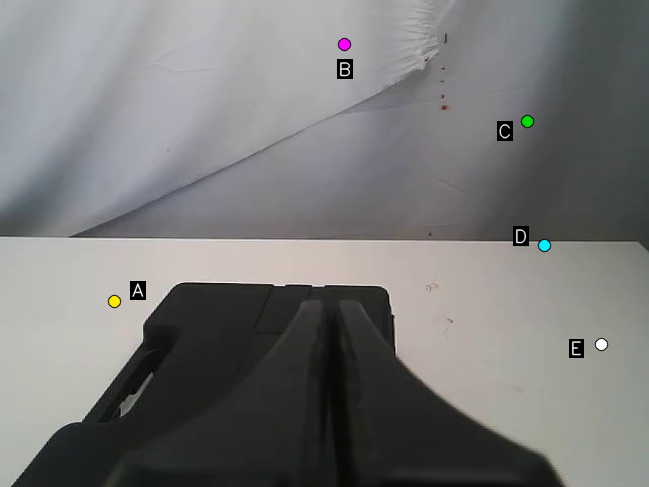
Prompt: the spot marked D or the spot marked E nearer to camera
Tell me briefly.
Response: Closer: the spot marked E

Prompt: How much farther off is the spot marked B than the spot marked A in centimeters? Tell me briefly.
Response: 24.5 cm behind.

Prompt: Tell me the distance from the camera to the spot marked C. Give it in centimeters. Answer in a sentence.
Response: I'd say 86.3 cm.

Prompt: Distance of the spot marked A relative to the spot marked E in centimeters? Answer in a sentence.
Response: I get 51.3 cm.

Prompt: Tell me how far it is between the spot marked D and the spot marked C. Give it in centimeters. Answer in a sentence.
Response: It's about 28.9 cm.

